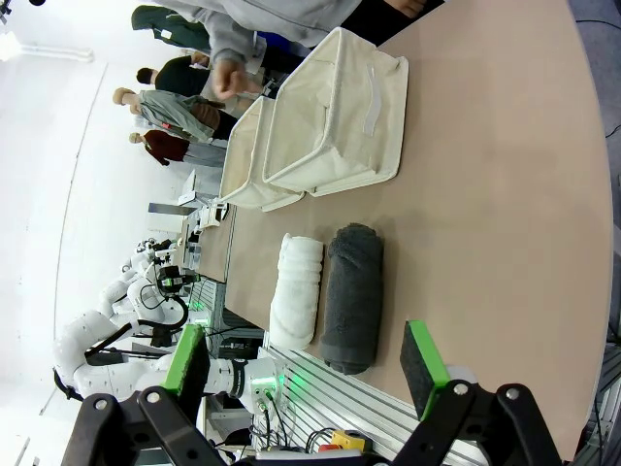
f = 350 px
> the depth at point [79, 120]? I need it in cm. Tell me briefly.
Measured from the camera, point [79, 120] is 430.3 cm away.
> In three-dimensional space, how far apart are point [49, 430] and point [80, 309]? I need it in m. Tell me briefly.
The estimated distance from point [80, 309] to point [49, 430] is 1.802 m.
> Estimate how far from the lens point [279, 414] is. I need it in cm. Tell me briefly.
The range from the camera to point [279, 414] is 101.4 cm.
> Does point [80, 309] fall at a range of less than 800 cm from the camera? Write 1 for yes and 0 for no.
1
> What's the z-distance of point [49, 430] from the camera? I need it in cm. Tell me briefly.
Point [49, 430] lies at roughly 288.3 cm from the camera.
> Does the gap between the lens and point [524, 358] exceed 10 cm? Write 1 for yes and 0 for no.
1
